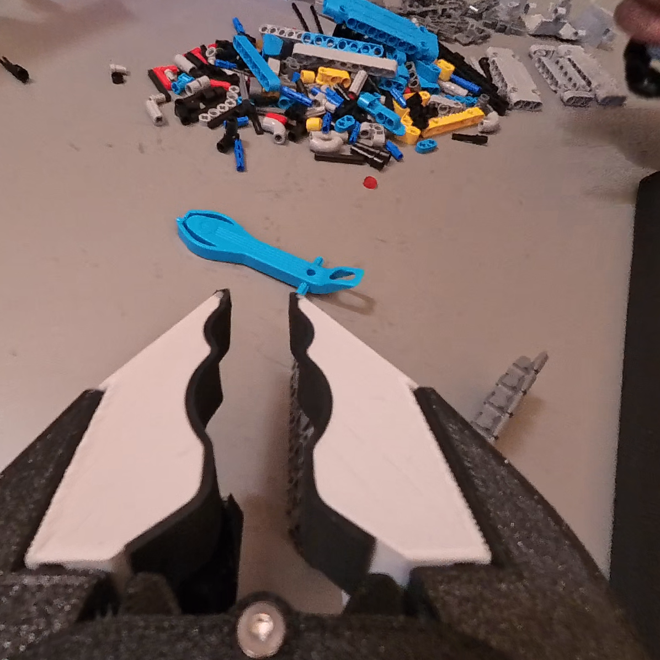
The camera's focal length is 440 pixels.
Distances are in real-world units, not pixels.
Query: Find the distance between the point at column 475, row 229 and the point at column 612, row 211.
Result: Roughly 10.3 cm
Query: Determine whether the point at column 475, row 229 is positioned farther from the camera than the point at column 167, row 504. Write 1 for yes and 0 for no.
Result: 1
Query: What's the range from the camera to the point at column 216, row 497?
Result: Roughly 7.5 cm
